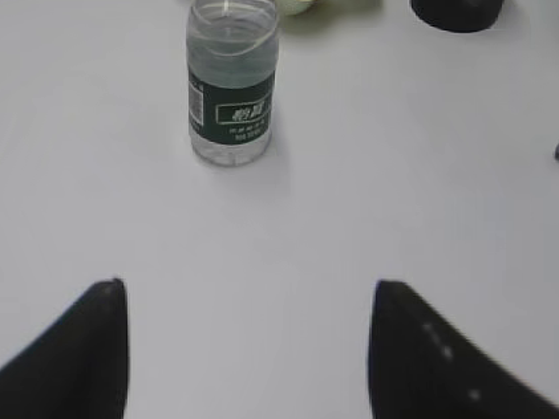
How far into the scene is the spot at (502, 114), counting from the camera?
Approx. 51.1 centimeters

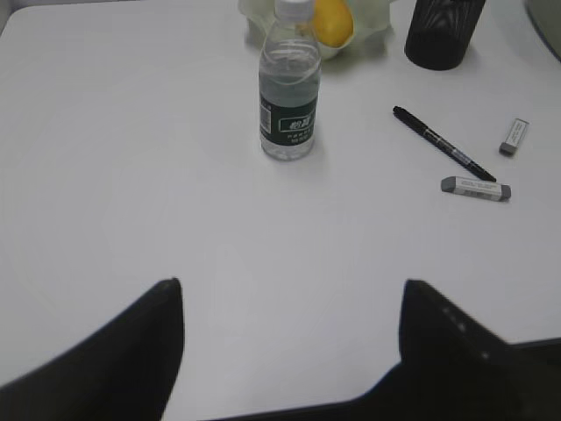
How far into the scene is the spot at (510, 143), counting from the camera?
Approx. 47.4 centimeters

